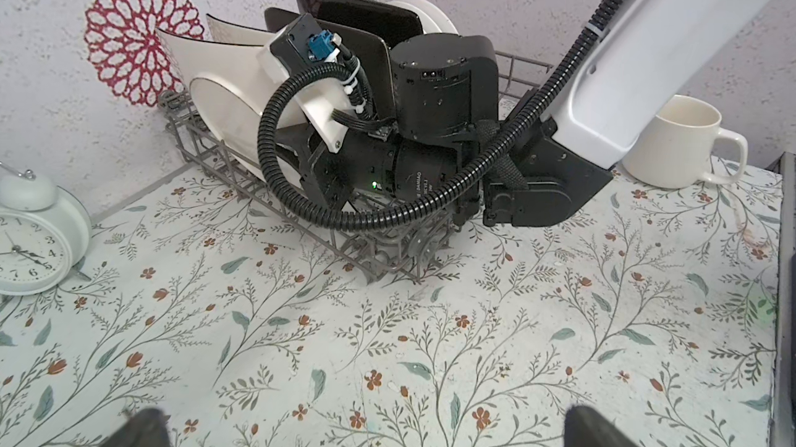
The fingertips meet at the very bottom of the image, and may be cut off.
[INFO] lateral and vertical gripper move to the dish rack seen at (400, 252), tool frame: right: 3.8 centimetres / down: 17.8 centimetres
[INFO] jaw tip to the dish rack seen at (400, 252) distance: 37.6 centimetres
